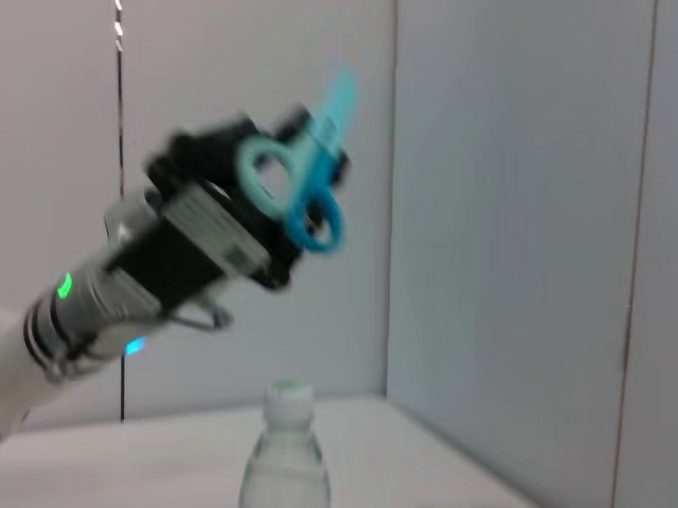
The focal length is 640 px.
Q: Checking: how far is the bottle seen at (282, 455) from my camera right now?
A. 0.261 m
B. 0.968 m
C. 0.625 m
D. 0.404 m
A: D. 0.404 m
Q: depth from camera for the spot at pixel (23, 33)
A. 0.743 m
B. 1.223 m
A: A. 0.743 m
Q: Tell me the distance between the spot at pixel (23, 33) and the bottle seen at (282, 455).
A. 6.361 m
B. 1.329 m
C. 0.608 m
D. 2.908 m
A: C. 0.608 m
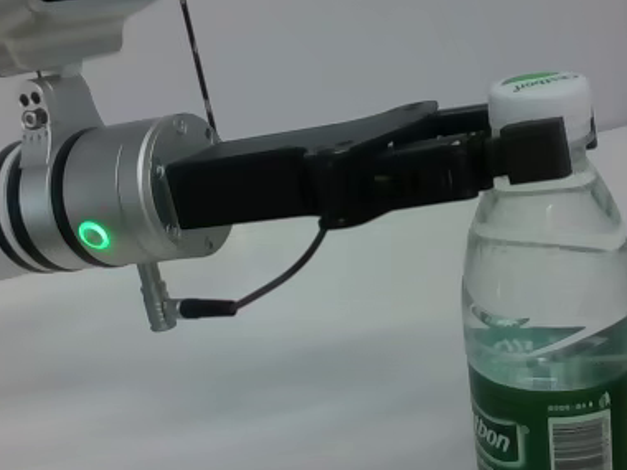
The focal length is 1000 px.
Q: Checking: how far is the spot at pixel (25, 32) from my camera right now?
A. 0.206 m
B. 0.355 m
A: B. 0.355 m
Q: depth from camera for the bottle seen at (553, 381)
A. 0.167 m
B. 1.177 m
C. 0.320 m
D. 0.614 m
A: C. 0.320 m
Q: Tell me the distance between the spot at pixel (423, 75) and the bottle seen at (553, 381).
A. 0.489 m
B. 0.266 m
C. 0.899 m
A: A. 0.489 m
